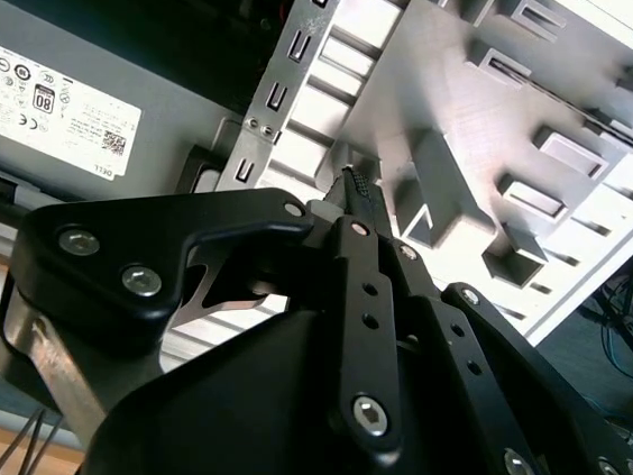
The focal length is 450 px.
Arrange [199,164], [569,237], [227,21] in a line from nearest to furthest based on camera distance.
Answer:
[199,164], [227,21], [569,237]

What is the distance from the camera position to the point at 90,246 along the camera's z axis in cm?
7.9

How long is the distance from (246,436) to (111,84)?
0.182m

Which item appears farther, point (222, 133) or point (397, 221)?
point (397, 221)

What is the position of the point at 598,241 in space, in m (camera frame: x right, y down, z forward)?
(0.265, 0.004, 0.410)

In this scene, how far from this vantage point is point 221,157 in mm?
209

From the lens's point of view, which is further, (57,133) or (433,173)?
(433,173)

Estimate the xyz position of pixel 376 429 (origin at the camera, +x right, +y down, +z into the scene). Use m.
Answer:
(0.009, 0.028, 0.064)

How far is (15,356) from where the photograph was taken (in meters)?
0.088

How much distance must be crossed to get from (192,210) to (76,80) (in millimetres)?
138

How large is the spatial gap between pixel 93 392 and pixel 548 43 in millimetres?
356

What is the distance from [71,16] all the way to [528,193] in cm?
34.1

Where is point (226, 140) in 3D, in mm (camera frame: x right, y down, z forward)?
(-42, -45, 206)

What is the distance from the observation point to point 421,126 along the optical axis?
35.2 cm

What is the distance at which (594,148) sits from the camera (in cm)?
35.2

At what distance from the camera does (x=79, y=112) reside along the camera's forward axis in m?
0.203

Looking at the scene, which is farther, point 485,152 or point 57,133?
point 485,152

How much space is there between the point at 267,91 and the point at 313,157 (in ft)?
0.655

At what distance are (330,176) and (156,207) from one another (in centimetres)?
29.5

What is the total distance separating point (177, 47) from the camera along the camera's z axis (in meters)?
0.232

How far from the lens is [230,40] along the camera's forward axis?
11.61 inches

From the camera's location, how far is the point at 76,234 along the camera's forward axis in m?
0.080

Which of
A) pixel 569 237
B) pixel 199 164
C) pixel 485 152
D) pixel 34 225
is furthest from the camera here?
pixel 569 237
